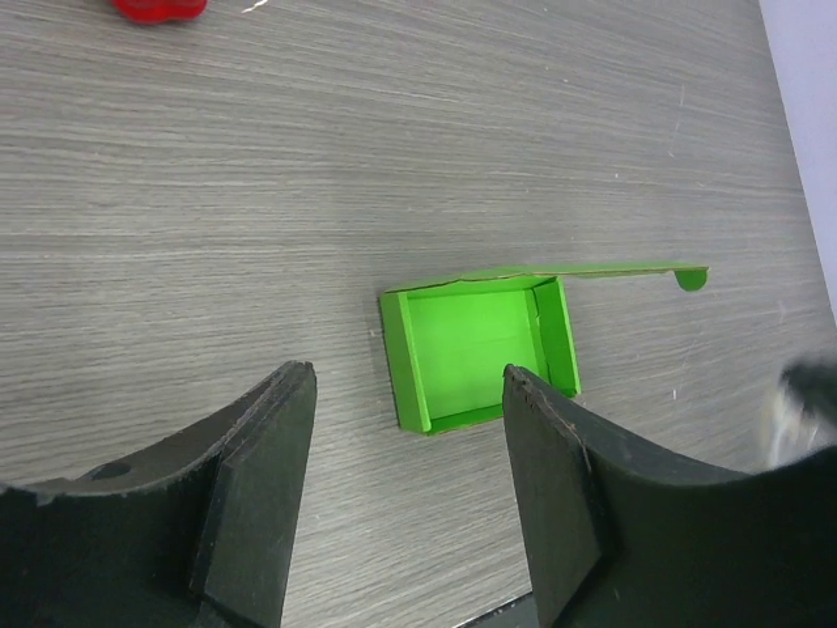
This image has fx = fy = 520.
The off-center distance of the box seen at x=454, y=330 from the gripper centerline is 2.6 centimeters right.
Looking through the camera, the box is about 32.4 centimeters away.
